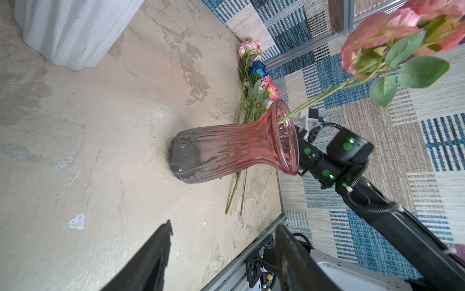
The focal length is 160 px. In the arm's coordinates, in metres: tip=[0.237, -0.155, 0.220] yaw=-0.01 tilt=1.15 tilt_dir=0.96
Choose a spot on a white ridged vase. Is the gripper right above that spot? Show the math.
White ridged vase: pixel (71, 30)
Going straight down, the gripper lands at: (94, 222)
Gap right in the picture ≈ -0.087 m
Gap up in the picture ≈ 0.169 m
Picture right, in the arm's axes = (cos(yaw), sin(yaw)) = (cos(-0.01), sin(-0.01)) = (1.000, -0.010)
Picture up, in the arm's axes = (-sin(yaw), cos(yaw)) = (0.010, 1.000)
Move = gap right * picture right + gap up * picture up = -0.087 * (1.000, -0.010) + 0.169 * (0.010, 1.000) = (-0.085, 0.170) m
Goal = tip + move = (0.237, -0.155) + (-0.085, 0.170) = (0.152, 0.015) m
Distance to move = sqrt((-0.085)^2 + 0.170^2) = 0.190 m
Lined up (within 0.02 m)? 0.190 >= 0.02, so no
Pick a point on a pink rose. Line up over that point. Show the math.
Pink rose: pixel (383, 27)
Going straight down, the gripper lands at: (94, 222)
Gap right in the picture ≈ 0.138 m
Gap up in the picture ≈ 0.199 m
Picture right, in the arm's axes = (cos(yaw), sin(yaw)) = (cos(-0.01), sin(-0.01)) = (1.000, -0.010)
Picture up, in the arm's axes = (-sin(yaw), cos(yaw)) = (0.010, 1.000)
Move = gap right * picture right + gap up * picture up = 0.138 * (1.000, -0.010) + 0.199 * (0.010, 1.000) = (0.140, 0.198) m
Goal = tip + move = (0.237, -0.155) + (0.140, 0.198) = (0.377, 0.043) m
Distance to move = sqrt(0.140^2 + 0.198^2) = 0.242 m
Lined up already (within 0.02 m)? 0.242 >= 0.02, so no
